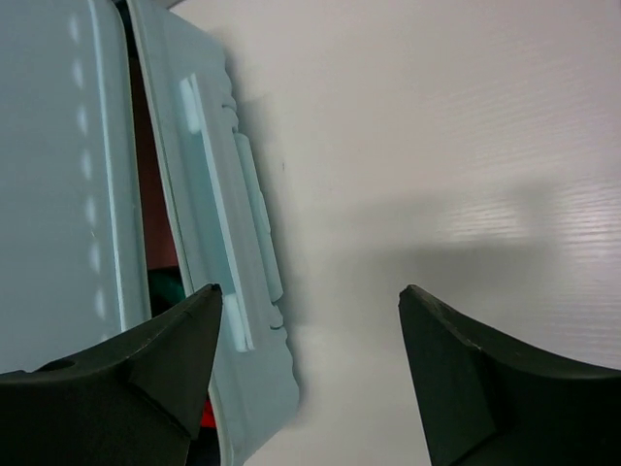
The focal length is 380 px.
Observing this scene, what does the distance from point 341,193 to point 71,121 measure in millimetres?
209

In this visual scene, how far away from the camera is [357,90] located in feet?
1.061

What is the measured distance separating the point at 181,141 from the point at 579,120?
10.72 inches

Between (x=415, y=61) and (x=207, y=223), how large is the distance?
20.5 cm

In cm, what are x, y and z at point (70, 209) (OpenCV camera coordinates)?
(-16.7, -1.9, 25.5)

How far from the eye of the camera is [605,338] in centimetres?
24.5

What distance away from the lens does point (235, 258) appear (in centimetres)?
28.8

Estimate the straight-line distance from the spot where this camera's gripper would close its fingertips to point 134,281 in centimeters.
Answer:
16.8

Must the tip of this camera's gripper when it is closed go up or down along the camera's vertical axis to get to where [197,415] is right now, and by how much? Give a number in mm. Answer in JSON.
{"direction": "down", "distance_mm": 34}

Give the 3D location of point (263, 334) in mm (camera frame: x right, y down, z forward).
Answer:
(-42, 76, 299)

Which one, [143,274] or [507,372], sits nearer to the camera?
[507,372]

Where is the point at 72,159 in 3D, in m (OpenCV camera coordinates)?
(-0.168, -0.054, 0.259)

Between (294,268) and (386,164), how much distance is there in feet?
0.425

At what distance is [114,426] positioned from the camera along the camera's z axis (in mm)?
69

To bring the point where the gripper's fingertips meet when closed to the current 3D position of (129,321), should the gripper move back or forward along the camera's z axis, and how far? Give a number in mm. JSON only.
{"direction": "forward", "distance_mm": 105}

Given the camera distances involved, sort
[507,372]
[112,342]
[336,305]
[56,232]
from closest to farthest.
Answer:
[507,372], [112,342], [56,232], [336,305]

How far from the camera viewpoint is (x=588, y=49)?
0.243 meters

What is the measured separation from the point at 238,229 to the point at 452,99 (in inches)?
7.50

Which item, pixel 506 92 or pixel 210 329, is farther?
pixel 506 92

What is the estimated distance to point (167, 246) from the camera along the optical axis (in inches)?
11.76

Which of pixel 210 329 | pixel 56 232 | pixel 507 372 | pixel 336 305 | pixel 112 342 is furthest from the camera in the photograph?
pixel 336 305

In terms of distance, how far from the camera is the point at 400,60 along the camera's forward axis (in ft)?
0.996

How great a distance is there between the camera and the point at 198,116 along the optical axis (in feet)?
0.931

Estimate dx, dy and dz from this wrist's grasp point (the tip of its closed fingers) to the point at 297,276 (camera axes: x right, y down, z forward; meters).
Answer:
(-0.016, 0.015, 0.214)

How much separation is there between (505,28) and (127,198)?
291 mm

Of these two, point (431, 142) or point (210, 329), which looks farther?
point (431, 142)

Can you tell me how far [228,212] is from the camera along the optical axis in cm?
29.0
